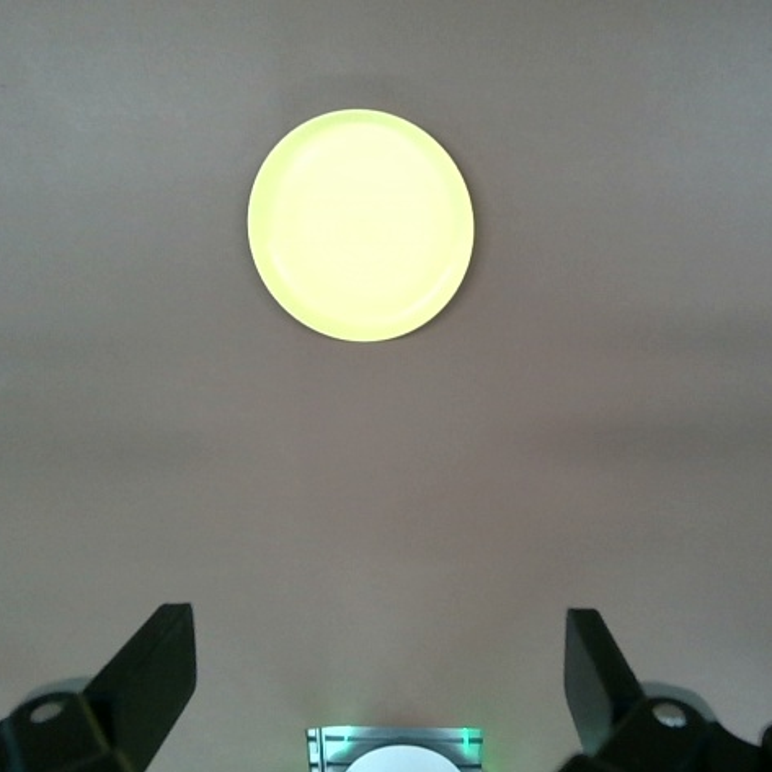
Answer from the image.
- What's the vertical misalignment between the gripper heading and the yellow plate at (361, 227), seen in the wrist cam?
Options: 15.6 cm down | 15.6 cm up
- 15.6 cm up
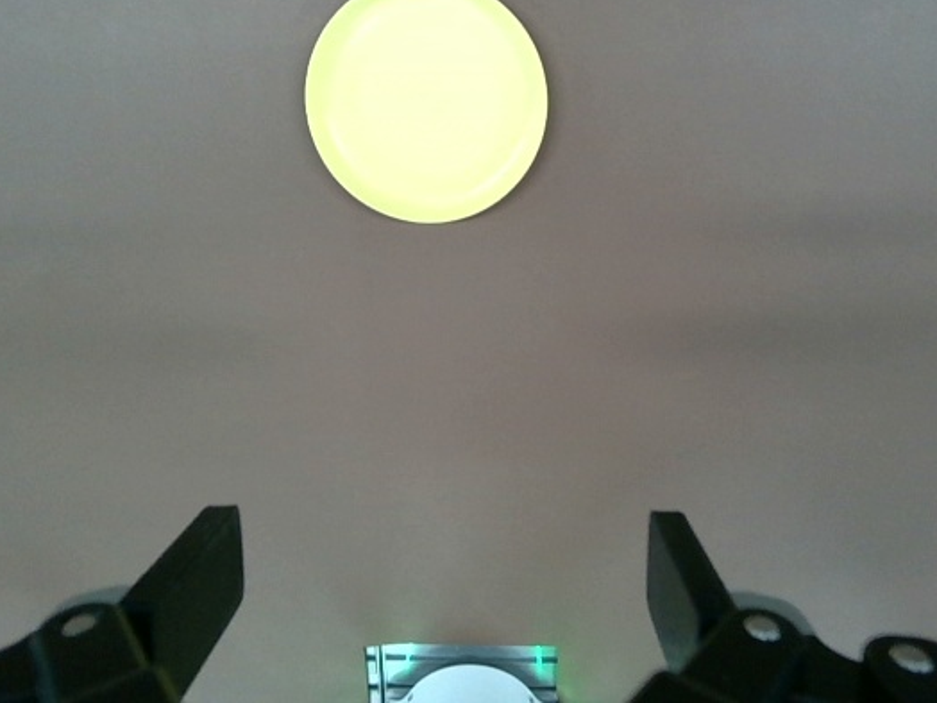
- What's the vertical misalignment between the gripper heading and the yellow plate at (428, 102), seen in the wrist cam?
Options: 15.1 cm down | 15.1 cm up
- 15.1 cm up
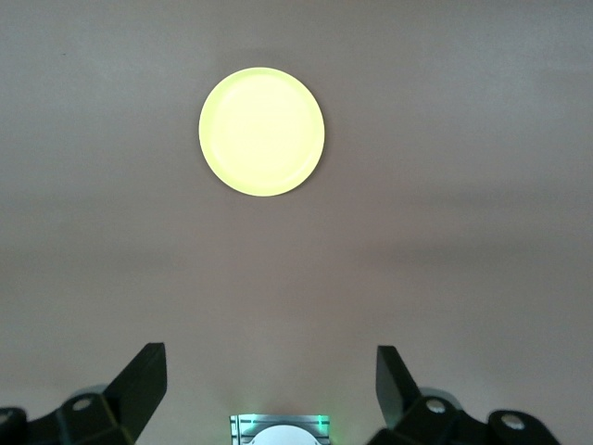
- What's the vertical misalignment between the gripper heading and the yellow plate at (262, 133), seen in the wrist cam?
Options: 15.1 cm down | 15.1 cm up
- 15.1 cm up
